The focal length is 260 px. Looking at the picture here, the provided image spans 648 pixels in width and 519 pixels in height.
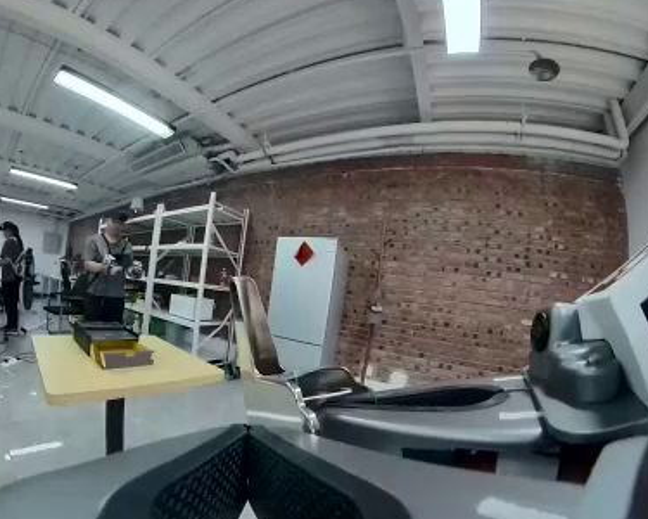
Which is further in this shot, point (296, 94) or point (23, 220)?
point (23, 220)

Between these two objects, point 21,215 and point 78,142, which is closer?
point 78,142

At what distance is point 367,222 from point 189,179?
19.268ft

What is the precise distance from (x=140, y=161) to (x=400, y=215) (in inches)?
292.33

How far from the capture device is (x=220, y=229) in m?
7.19

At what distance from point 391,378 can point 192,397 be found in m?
4.11

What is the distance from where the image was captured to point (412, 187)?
5671 millimetres

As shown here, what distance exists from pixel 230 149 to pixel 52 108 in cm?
500.0

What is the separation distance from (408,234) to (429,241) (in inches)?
17.08

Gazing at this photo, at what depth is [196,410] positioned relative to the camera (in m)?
3.80

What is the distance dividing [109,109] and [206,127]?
8.520 ft

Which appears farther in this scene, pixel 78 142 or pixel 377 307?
pixel 78 142

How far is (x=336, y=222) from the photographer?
240.54 inches

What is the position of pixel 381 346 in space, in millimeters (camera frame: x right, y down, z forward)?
(1224, 1756, 5294)

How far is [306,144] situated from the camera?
18.593 feet

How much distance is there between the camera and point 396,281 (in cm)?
545.6

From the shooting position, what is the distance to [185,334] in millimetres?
6793

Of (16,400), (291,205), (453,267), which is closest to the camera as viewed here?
(16,400)

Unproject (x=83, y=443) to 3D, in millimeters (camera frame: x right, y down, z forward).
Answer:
(-3020, 2378, 1900)

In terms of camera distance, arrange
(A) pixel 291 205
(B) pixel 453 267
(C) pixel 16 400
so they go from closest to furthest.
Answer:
1. (C) pixel 16 400
2. (B) pixel 453 267
3. (A) pixel 291 205

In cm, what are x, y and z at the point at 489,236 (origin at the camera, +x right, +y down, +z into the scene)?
(325.0, -52.1, 502.8)

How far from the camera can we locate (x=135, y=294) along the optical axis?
732.9 centimetres

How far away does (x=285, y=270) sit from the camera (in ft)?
15.72
